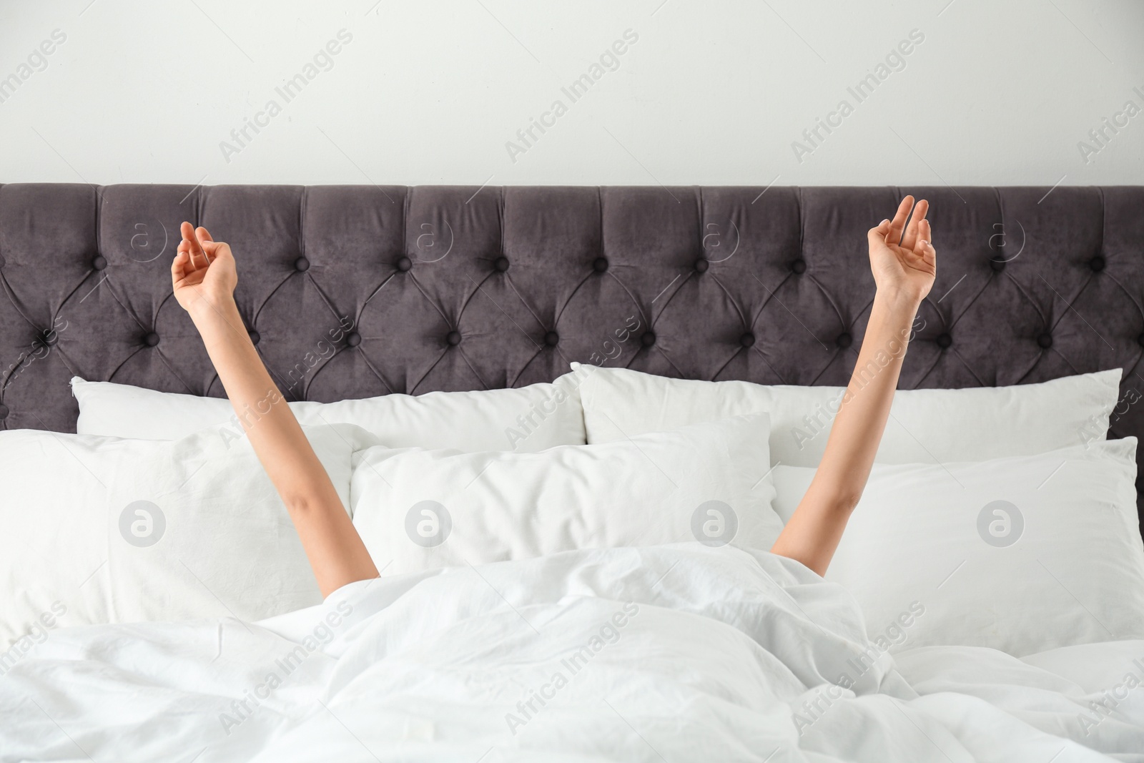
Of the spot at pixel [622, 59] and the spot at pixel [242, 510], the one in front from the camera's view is the spot at pixel [242, 510].
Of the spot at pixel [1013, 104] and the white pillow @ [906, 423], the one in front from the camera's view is the white pillow @ [906, 423].
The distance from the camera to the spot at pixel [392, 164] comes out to 5.2 ft.
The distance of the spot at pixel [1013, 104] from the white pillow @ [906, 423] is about 1.9 ft.
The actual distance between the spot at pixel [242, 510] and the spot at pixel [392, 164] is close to 2.0 ft.
